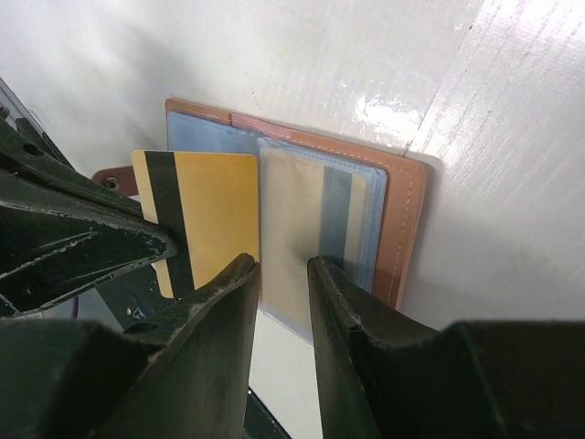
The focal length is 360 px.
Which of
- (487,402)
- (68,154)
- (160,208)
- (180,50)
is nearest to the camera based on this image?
(487,402)

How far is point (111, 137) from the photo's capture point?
0.28 metres

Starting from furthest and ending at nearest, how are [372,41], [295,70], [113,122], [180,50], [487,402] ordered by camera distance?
[113,122] > [180,50] > [295,70] > [372,41] > [487,402]

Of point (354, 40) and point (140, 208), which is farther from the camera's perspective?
point (140, 208)

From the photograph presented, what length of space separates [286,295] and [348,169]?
76mm

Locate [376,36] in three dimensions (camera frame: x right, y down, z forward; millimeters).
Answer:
(28, -59, 116)

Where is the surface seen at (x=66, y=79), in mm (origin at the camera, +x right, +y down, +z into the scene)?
(-196, -120, 311)

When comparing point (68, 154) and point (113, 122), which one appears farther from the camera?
point (68, 154)

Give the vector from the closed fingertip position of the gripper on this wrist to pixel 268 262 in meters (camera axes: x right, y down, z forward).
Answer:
(-0.008, 0.004, 0.029)

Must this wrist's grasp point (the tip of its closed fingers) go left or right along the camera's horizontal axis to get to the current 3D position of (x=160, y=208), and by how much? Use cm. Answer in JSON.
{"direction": "left", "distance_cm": 5.7}

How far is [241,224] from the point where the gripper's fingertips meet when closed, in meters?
0.03

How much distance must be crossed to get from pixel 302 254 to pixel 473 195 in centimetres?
7.6

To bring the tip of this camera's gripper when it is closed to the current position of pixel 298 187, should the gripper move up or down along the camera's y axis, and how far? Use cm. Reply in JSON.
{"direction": "up", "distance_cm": 3.1}

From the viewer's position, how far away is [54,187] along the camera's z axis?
160 millimetres

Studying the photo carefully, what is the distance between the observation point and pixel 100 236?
16.3 centimetres

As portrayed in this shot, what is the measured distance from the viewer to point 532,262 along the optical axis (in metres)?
0.10

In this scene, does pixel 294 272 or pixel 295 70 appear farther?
pixel 294 272

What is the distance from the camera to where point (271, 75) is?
15.0 centimetres

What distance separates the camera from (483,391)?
0.03 m

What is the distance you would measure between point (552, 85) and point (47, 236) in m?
0.19

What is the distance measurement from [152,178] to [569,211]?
14.9 cm

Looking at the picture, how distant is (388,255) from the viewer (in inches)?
5.17

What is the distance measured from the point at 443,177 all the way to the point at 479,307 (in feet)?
0.15

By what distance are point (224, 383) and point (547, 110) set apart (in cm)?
10.2

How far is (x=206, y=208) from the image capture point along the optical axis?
0.16 meters

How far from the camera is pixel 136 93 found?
0.760 ft

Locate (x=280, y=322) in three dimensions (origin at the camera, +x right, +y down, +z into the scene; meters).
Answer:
(-0.005, 0.056, 0.192)
